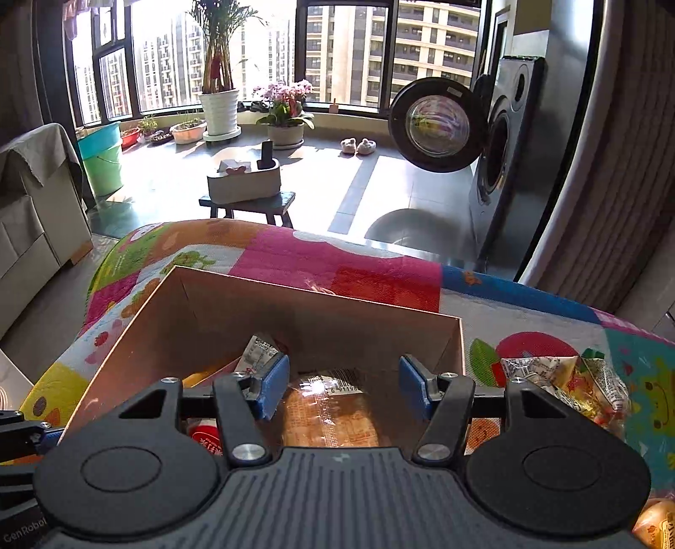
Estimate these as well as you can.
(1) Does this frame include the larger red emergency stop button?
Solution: No.
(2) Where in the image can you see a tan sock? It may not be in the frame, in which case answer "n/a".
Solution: n/a
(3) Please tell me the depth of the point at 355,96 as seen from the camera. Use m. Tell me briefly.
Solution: It's about 2.15 meters away.
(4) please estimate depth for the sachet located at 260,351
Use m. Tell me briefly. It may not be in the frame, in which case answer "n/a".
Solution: Around 0.18 meters.
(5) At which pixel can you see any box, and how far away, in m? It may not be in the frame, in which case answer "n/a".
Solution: 295,313, 0.20 meters
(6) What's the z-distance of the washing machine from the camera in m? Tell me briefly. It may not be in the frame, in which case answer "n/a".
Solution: I'd estimate 1.01 meters.
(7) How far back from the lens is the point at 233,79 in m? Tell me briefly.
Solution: That's 2.04 meters.
